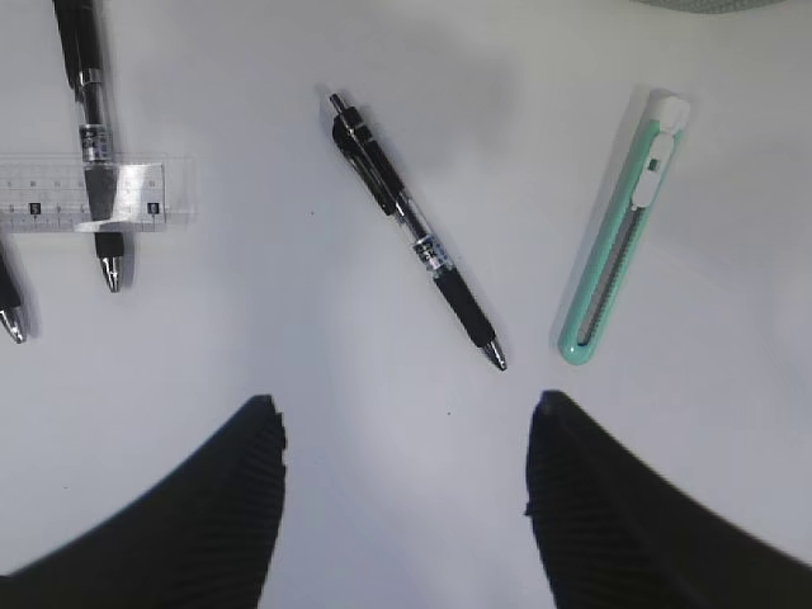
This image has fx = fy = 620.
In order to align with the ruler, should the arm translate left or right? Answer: left
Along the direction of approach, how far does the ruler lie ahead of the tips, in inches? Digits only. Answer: 6.6
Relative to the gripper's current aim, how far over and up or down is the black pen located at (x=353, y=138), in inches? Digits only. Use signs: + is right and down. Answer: -0.7, -0.7
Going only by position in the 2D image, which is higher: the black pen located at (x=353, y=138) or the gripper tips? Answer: the black pen located at (x=353, y=138)
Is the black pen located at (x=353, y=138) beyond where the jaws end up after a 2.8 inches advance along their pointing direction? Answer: yes
